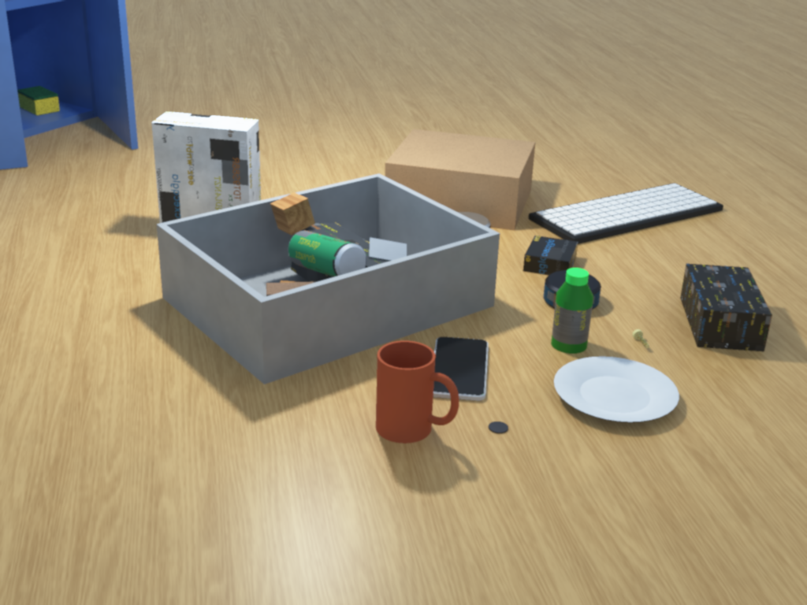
Please give distance of the box located at (466, 172) from the plate located at (616, 388). A rough figure will do.
about 59 cm

Give me the depth of pixel (220, 168). A rough figure will do.
about 168 cm

Could you tell me how far apart the coin located at (498, 427) and pixel (226, 304) really are? A rough figure will do.
about 40 cm

Which one is closer to the lens, the coin located at (498, 427) or the box located at (466, 172), in this image?
the coin

Estimate how far from the lens the plate located at (616, 388) is. A rough figure will do.
about 135 cm

What is the depth value of the mug located at (409, 392)? A rough figure will do.
about 120 cm

Guess how far pixel (213, 291) is from the lens. A rough figure will do.
about 140 cm

What's the distance from my viewpoint to pixel (593, 307)? A rough figure will do.
about 156 cm

